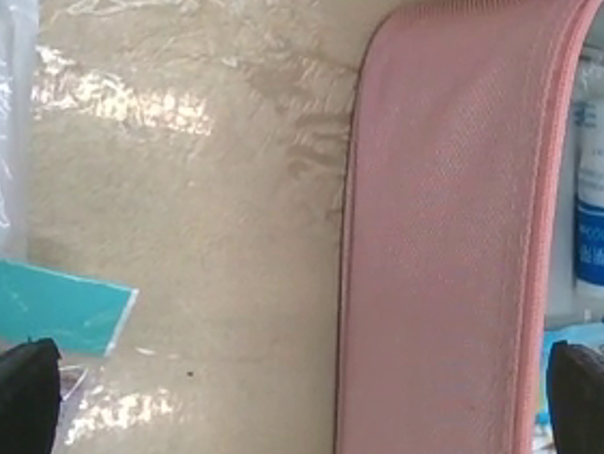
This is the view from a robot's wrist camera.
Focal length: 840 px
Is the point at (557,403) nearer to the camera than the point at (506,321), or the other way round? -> Of the point at (506,321) and the point at (557,403), nearest the camera position is the point at (557,403).
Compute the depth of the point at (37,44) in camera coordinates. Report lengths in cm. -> The point at (37,44) appears at a camera distance of 21.5 centimeters.
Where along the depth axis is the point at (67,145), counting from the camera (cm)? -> The scene depth at the point at (67,145) is 22.1 centimeters.
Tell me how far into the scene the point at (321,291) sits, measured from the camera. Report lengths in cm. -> The distance between the lens and the point at (321,291) is 27.8 centimeters.
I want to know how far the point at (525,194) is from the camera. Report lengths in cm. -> The range from the camera to the point at (525,194) is 21.9 centimeters.
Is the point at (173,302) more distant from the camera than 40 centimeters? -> no
